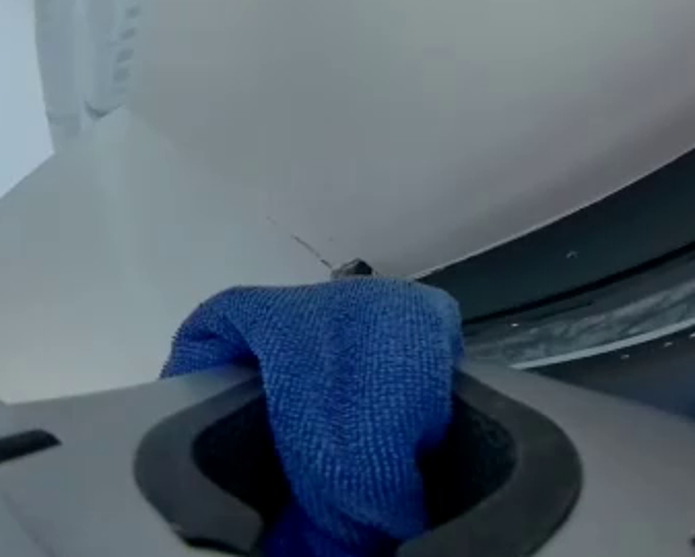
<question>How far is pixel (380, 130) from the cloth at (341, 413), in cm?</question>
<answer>13.8 cm.</answer>
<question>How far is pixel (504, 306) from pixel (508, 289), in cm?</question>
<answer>1.1 cm.</answer>
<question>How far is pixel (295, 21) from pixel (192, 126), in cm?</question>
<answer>12.2 cm.</answer>
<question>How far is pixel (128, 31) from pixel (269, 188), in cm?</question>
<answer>15.3 cm.</answer>
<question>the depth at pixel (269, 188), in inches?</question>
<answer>9.0 in.</answer>
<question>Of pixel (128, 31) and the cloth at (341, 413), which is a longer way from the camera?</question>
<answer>Pixel (128, 31).</answer>
